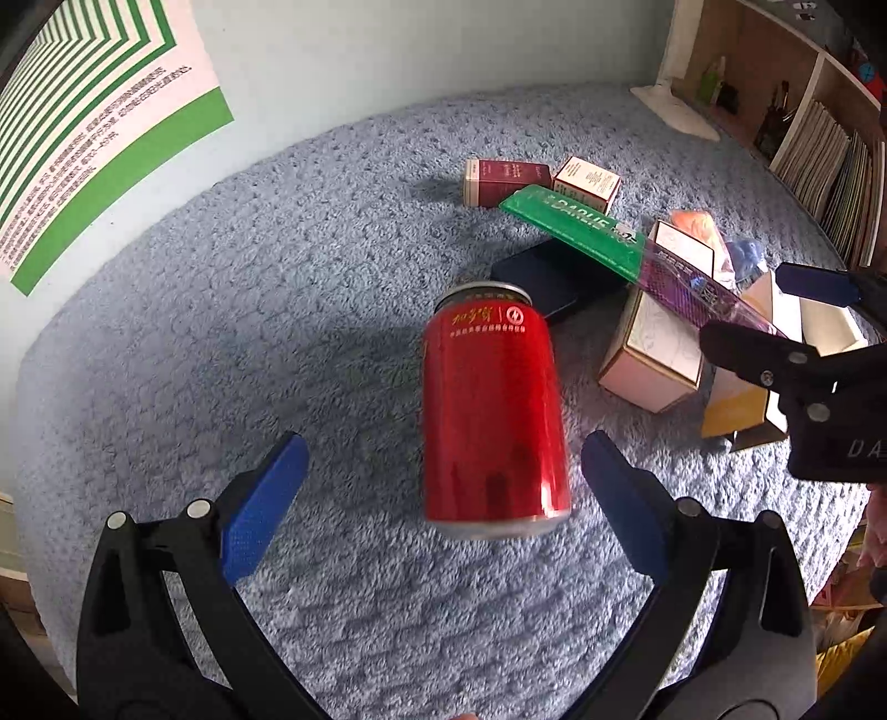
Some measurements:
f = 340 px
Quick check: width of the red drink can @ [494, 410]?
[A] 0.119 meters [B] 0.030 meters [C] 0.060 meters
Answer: C
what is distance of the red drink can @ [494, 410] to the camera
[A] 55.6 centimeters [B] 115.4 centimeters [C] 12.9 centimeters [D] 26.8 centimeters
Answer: C
